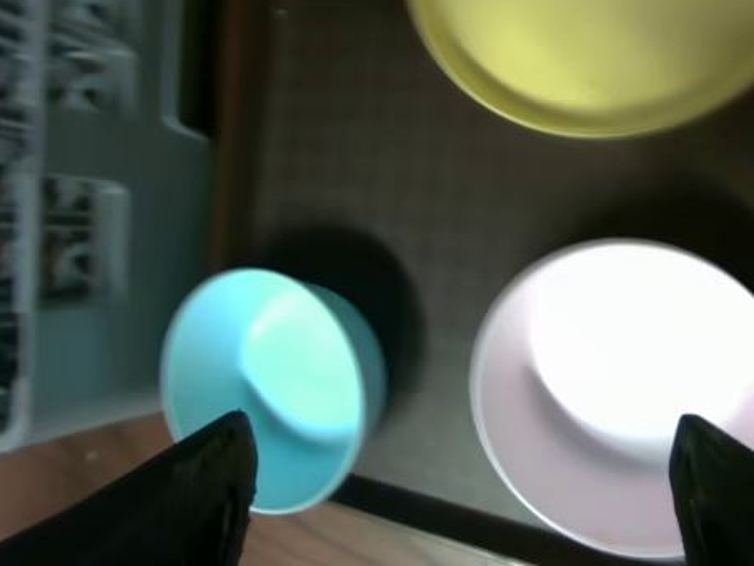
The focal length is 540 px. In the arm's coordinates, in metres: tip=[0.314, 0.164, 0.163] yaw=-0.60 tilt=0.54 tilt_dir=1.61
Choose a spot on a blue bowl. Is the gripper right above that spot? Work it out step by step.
Blue bowl: at (273, 357)
Spot straight below the gripper: (579, 339)
Gap right in the image ≈ -0.172 m
Gap up in the image ≈ -0.020 m
Image right, in the arm's axes = (cos(yaw), sin(yaw)) = (cos(-0.60), sin(-0.60)) = (0.825, -0.565)
Image up, in the arm's axes = (-sin(yaw), cos(yaw)) = (0.565, 0.825)
Move = gap right * image right + gap up * image up = -0.172 * (0.825, -0.565) + (-0.020) * (0.565, 0.825) = (-0.153, 0.081) m
Target = tip + move = (0.314, 0.164) + (-0.153, 0.081) = (0.161, 0.245) m
Length of the move = sqrt((-0.153)^2 + 0.081^2) = 0.173 m
Lined up (within 0.02 m)? 0.173 >= 0.02, so no
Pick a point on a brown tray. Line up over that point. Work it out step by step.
Brown tray: at (396, 197)
Spot straight below the gripper: (579, 339)
Gap right in the image ≈ -0.095 m
Gap up in the image ≈ 0.070 m
Image right, in the arm's axes = (cos(yaw), sin(yaw)) = (cos(-0.60), sin(-0.60)) = (0.825, -0.565)
Image up, in the arm's axes = (-sin(yaw), cos(yaw)) = (0.565, 0.825)
Move = gap right * image right + gap up * image up = -0.095 * (0.825, -0.565) + 0.070 * (0.565, 0.825) = (-0.039, 0.111) m
Target = tip + move = (0.314, 0.164) + (-0.039, 0.111) = (0.275, 0.275) m
Length of the move = sqrt((-0.039)^2 + 0.111^2) = 0.118 m
Already lined up (within 0.02 m)? 0.118 >= 0.02, so no
